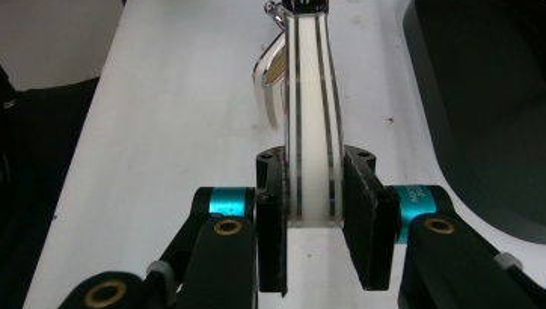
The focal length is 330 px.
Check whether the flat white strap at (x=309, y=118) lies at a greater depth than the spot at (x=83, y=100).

nope

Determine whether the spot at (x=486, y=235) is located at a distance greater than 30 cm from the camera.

nope

